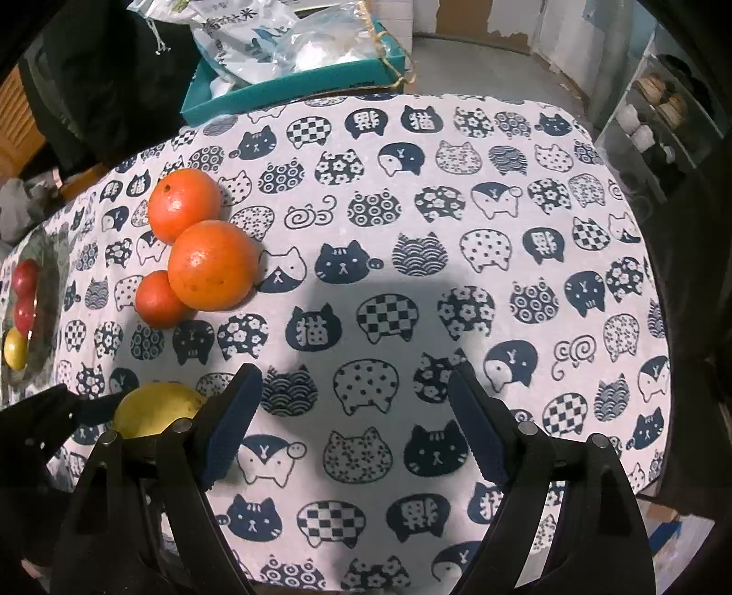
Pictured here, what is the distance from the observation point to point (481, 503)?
0.130m

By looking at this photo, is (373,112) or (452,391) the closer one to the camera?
(452,391)

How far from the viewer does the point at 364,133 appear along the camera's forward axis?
0.222 metres

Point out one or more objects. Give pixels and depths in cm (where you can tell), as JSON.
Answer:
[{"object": "cat-print tablecloth", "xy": [457, 229], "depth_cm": 20.3}, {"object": "bowl", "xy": [45, 283]}, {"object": "teal box", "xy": [297, 82], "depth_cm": 31.3}]

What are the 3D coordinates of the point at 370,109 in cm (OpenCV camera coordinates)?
(1.5, -17.3, 22.1)

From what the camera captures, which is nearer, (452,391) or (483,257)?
(452,391)

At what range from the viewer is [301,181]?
8.83 inches

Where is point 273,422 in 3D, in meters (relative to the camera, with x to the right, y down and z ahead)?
(-0.053, 0.084, 0.169)

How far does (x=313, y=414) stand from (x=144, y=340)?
160 mm

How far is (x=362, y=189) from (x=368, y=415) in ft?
0.557

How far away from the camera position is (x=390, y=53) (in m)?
0.296

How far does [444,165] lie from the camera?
8.49 inches

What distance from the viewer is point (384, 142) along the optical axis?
8.70 inches

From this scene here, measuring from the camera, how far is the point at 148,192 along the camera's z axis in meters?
0.234

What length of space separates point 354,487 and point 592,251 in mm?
250

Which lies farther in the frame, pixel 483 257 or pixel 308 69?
pixel 308 69

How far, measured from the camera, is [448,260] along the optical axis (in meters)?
0.196

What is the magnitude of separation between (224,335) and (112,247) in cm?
17.7
